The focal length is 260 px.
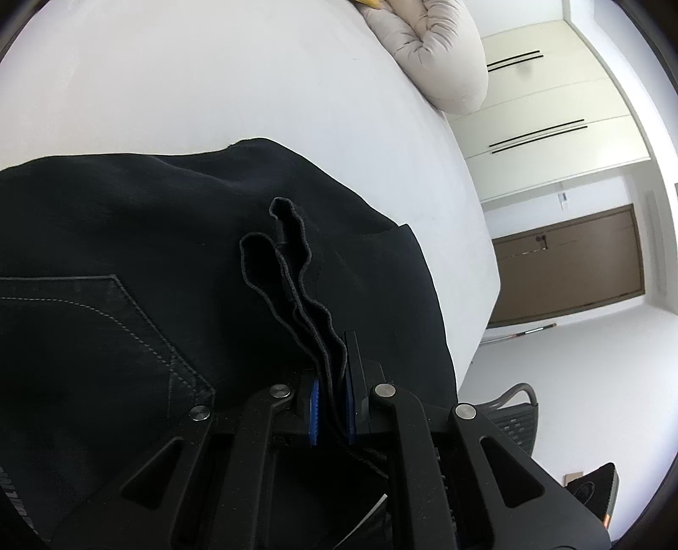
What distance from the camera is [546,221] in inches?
73.72

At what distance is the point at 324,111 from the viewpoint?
274 millimetres

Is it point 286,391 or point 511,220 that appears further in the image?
point 511,220

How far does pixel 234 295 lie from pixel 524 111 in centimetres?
260.2

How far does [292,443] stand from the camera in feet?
0.215

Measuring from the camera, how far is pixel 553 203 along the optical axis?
179.3 cm

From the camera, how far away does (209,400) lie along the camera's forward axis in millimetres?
108

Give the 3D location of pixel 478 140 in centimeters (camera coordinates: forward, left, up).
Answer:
(185.2, -125.9, 117.3)

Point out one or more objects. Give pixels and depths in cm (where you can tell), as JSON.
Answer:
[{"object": "brown door", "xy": [568, 262]}, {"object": "stitched back pocket", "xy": [106, 330]}, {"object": "pants", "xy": [126, 296], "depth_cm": 8.8}]

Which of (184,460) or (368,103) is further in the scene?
(368,103)

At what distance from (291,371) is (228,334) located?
1.75 inches

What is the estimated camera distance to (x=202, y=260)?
4.50 inches

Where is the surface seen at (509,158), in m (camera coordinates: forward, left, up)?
(1.716, -1.483, 0.977)

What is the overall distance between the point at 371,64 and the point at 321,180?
0.523 metres

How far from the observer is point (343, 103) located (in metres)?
0.317

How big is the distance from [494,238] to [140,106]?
2751mm

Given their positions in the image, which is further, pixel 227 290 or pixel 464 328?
pixel 464 328

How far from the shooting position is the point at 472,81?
2.533 feet
